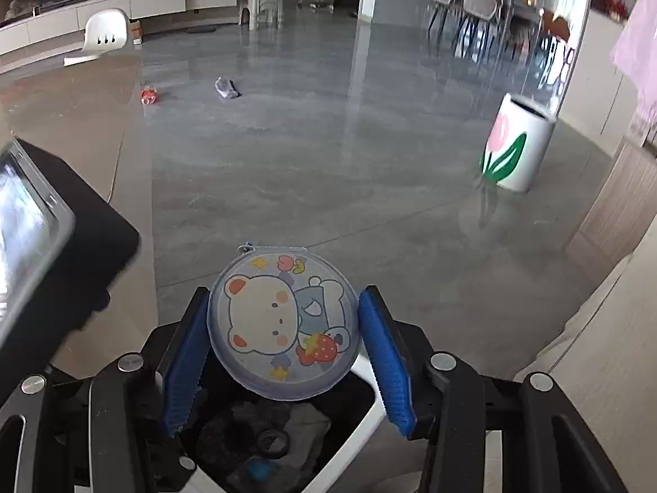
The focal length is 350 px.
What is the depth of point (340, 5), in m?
4.334
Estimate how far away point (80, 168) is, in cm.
33.5
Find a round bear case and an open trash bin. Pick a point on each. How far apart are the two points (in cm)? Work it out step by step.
Round bear case: at (282, 326), depth ≈ 10.5 cm
Open trash bin: at (271, 462), depth ≈ 38.8 cm
Offset in the image plane ≈ 30.9 cm
Depth offset = 38.8 - 10.5 = 28.3 cm
Straight-line distance = √(offset in the image plane² + depth offset²) = √(30.9² + 28.3²) = 41.9 cm
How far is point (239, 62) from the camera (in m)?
1.938
